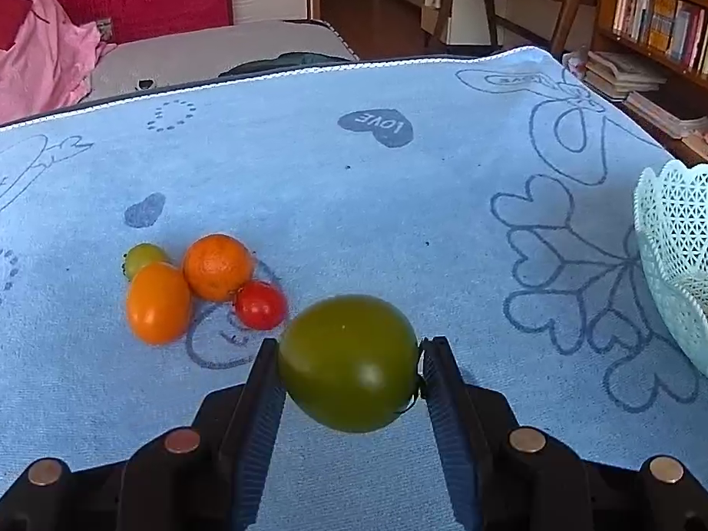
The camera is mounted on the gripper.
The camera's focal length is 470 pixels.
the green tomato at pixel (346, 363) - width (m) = 0.032
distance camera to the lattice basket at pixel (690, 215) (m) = 0.280
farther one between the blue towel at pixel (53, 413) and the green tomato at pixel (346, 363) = blue towel
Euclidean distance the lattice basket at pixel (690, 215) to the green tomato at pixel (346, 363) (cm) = 30.7
